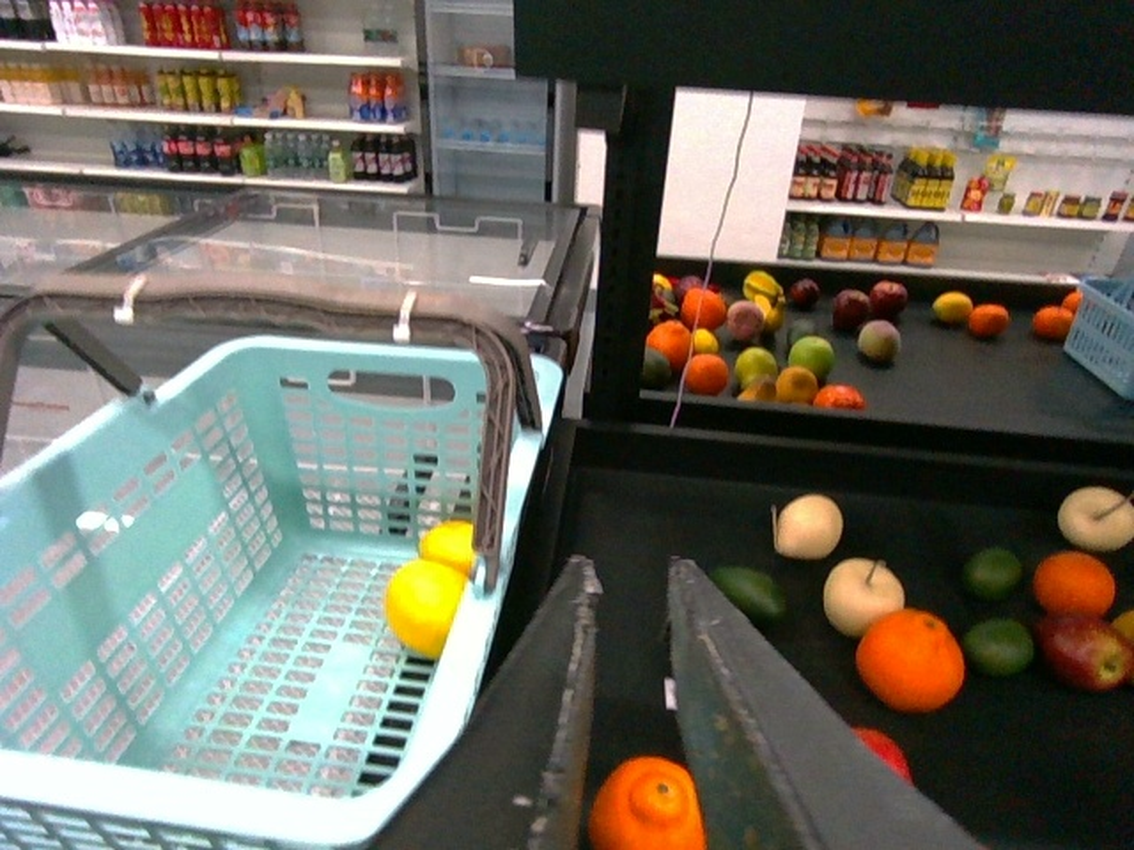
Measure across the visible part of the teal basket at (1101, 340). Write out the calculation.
Real span ≈ 20.7 cm
Edge pixels: (1099, 278), (1099, 378)
Apparent span = 378 - 278 = 100 px
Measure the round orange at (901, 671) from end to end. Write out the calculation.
Real span ≈ 9.6 cm
Edge pixels: (877, 696), (947, 626)
Apparent span = sqrt((947 - 877)^2 + (696 - 626)^2) = 99 px
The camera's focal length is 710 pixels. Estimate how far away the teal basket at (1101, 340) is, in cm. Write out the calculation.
Depth = focal length * real span / apparent span = 710 * 20.7 / 100 = 147.0 cm
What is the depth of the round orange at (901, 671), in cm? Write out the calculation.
Depth = focal length * real span / apparent span = 710 * 9.6 / 99 = 68.8 cm
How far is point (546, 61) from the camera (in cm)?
43.1
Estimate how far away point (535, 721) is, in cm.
6.7
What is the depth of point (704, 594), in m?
0.090
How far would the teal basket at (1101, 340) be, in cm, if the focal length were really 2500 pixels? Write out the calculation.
Depth = focal length * real span / apparent span = 2500 * 20.7 / 100 = 517.5 cm
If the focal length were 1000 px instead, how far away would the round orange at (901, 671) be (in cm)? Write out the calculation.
Depth = focal length * real span / apparent span = 1000 * 9.6 / 99 = 97.0 cm
